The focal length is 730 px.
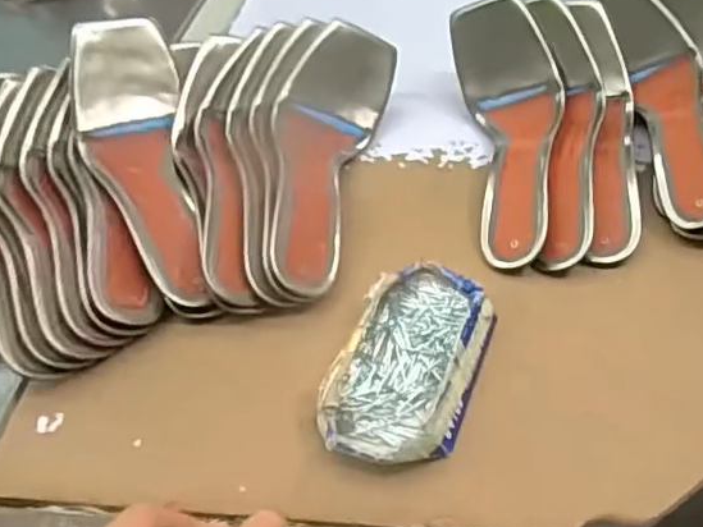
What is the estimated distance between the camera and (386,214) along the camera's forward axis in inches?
21.22

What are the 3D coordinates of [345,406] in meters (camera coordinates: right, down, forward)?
(-0.002, 0.082, 0.428)

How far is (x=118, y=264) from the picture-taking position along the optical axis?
49.0 centimetres

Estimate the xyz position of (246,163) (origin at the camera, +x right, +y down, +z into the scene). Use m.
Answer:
(-0.070, -0.071, 0.529)

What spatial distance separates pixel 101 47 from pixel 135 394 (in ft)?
0.845

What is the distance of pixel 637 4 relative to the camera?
55.6 cm

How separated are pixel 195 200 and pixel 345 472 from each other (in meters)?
0.218

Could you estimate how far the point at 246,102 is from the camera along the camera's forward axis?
56.0 cm

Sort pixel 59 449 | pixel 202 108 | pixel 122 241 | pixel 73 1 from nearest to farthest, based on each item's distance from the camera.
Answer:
pixel 59 449, pixel 122 241, pixel 202 108, pixel 73 1

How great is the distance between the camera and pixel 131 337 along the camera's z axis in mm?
486

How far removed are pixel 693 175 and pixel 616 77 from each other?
12.4 cm

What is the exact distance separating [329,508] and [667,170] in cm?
31.8

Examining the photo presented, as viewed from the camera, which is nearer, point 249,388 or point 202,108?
point 249,388

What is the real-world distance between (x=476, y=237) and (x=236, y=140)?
7.35 inches

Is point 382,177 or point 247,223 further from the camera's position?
point 382,177

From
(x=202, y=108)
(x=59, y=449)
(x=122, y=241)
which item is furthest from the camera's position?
(x=202, y=108)

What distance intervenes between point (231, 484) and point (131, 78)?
12.46 inches

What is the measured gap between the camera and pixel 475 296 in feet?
1.445

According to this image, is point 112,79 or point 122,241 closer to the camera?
point 122,241

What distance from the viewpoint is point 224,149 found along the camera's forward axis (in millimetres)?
540

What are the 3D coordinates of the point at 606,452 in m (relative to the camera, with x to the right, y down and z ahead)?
(0.141, 0.104, 0.385)

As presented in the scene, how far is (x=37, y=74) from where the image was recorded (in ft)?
1.881

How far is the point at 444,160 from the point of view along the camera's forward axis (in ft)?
1.857
